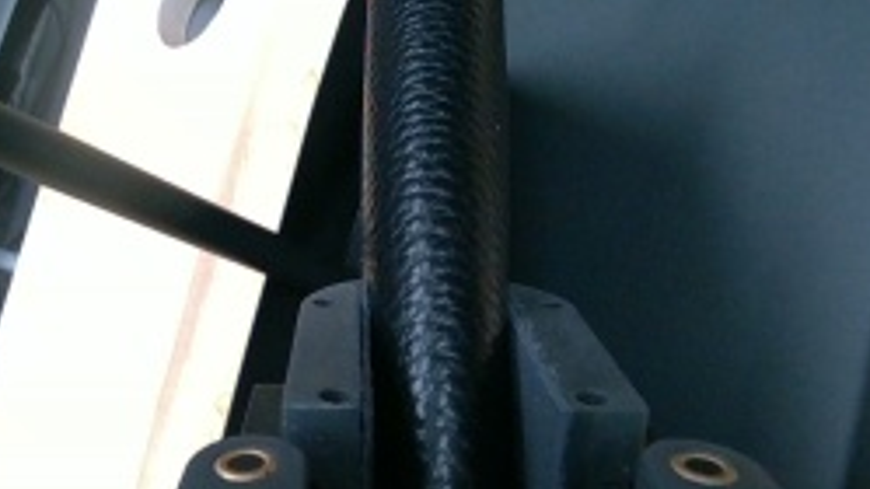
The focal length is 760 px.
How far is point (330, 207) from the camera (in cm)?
22.0
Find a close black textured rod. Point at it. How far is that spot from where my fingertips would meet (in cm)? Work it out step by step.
Where the fingertips would meet: pixel (421, 354), depth ≈ 11.4 cm
Close black textured rod: pixel (435, 40), depth ≈ 11.6 cm
Ahead = object depth - fingertip depth = 11.6 - 11.4 = 0.2 cm
Right of the fingertips ≈ 0.2 cm
Down from the fingertips ≈ -4.8 cm
Total distance = sqrt(ahead^2 + right^2 + down^2) = sqrt(0.2^2 + 0.2^2 + (-4.8)^2) = 4.8 cm
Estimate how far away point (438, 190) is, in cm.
10.5
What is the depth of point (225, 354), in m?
0.269
